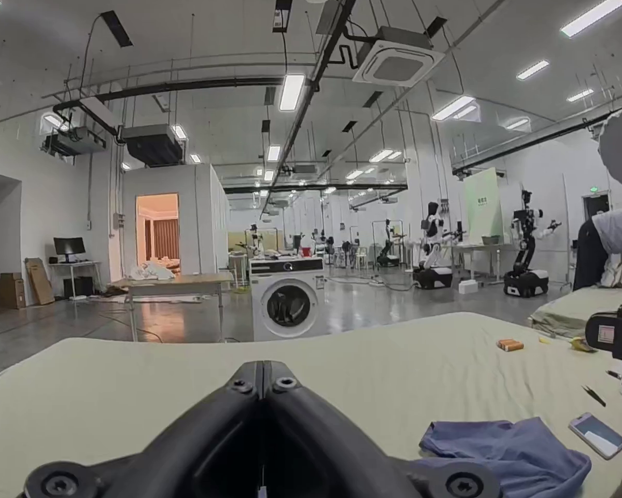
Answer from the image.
### Okay, how far behind the spot at [232, 370] does the spot at [320, 151] sit, in feet?
31.2 ft

### Okay, how far behind the spot at [435, 262] does the spot at [155, 230] sit, in feet?
5.1 ft

### What is the depth value of the spot at [79, 51], in feet?
12.8 ft

### Work out how far the spot at [155, 230] is from the spot at [320, 151]. Give it in feet.
21.0 ft

### What's the distance from my viewpoint to the spot at [268, 0], in feet?
13.3 ft

### What is the depth value of the spot at [72, 289], in feet?
14.8 ft

